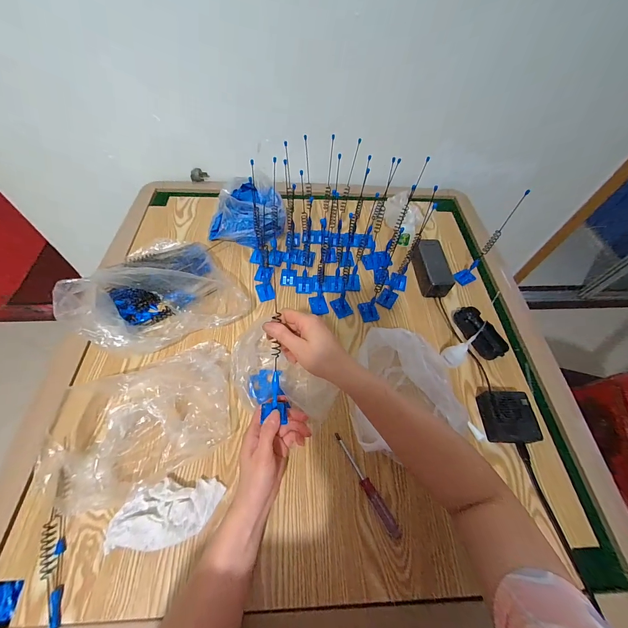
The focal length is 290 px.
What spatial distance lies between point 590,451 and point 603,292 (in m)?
1.53

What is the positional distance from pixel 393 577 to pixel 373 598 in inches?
1.36

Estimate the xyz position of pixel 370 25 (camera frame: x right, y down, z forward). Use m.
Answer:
(0.148, -0.761, 0.755)

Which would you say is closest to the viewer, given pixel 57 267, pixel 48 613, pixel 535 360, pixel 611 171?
pixel 48 613

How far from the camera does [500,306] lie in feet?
2.03

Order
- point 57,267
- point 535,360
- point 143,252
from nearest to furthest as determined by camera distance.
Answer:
1. point 535,360
2. point 143,252
3. point 57,267

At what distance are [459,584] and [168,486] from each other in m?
0.40

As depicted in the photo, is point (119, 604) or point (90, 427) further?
point (90, 427)

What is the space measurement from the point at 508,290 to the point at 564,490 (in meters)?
0.39

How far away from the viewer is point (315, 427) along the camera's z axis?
465 millimetres

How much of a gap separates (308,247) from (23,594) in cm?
67.4

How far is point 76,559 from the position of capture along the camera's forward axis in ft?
1.20

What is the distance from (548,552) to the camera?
28.8 centimetres

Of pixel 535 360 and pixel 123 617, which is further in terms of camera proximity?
pixel 535 360

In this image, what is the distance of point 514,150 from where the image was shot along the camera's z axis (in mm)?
847

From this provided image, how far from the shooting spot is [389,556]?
389 millimetres

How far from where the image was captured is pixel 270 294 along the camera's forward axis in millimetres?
599

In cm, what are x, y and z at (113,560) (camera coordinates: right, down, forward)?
(-25.7, 31.6, 36.7)

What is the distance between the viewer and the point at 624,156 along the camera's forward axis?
839 mm

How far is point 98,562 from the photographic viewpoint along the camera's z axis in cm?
36.6

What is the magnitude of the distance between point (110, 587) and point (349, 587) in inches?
11.71

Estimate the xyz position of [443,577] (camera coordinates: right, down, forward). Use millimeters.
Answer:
(170, 347, 376)

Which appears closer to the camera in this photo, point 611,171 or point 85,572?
point 85,572
